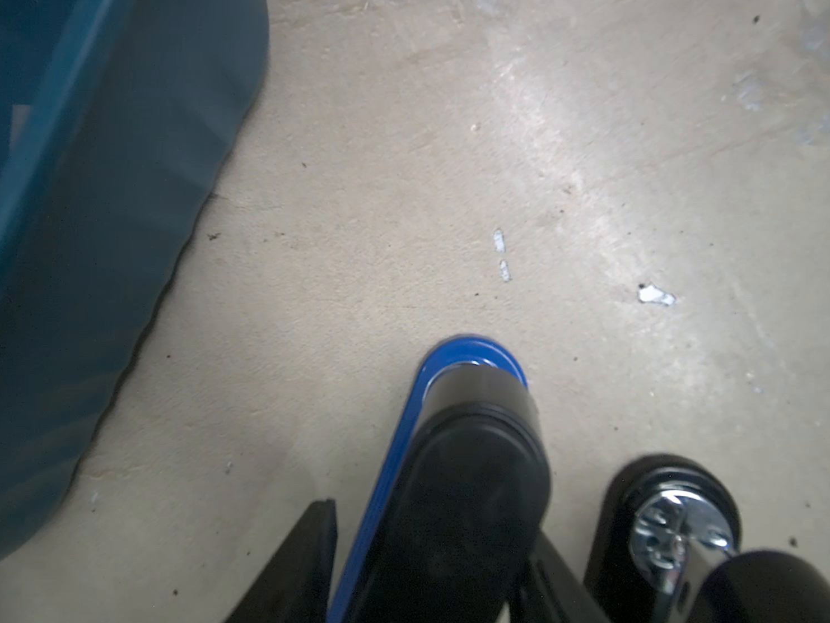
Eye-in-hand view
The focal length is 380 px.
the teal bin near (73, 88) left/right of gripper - left
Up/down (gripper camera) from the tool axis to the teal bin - up
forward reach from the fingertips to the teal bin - 1.9cm
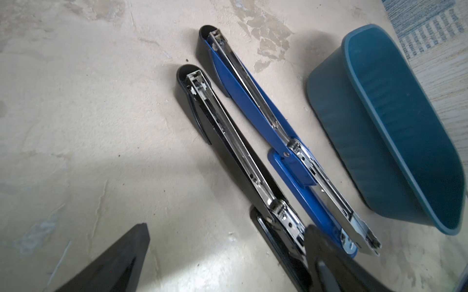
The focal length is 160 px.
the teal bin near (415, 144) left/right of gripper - right
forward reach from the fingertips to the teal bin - 17.2cm
